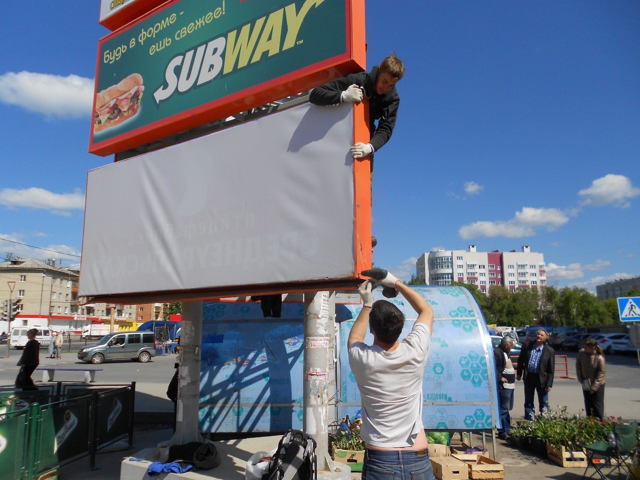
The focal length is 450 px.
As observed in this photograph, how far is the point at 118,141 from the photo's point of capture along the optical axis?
677 cm

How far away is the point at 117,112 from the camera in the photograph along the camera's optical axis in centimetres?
695

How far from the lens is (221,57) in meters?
5.76

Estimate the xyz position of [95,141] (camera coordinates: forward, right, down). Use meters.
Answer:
(7.11, -3.56, -1.57)

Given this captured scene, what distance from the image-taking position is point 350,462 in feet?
23.1

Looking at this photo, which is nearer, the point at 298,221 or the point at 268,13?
the point at 298,221

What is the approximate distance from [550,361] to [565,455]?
2.18 metres

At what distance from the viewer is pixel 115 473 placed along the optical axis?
7.03 m

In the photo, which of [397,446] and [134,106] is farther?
[134,106]

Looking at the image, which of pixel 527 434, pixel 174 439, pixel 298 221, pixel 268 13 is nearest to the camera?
pixel 298 221

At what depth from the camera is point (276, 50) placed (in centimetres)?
518

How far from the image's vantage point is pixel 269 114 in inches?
197

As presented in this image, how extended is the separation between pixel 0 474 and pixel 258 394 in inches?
156

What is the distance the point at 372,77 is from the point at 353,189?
3.95 ft

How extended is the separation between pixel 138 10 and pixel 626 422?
12291 millimetres

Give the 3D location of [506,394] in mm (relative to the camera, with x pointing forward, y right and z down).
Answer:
(9328, 3860, 3196)

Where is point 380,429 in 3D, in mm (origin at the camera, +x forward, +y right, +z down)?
(2652, 355, 1119)

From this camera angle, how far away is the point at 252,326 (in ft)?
28.7

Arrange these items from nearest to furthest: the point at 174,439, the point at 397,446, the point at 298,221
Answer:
the point at 397,446 < the point at 298,221 < the point at 174,439

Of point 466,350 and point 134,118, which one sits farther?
point 466,350

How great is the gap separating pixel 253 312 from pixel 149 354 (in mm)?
21252

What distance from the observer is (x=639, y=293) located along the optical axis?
65.9 meters

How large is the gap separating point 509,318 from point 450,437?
226ft
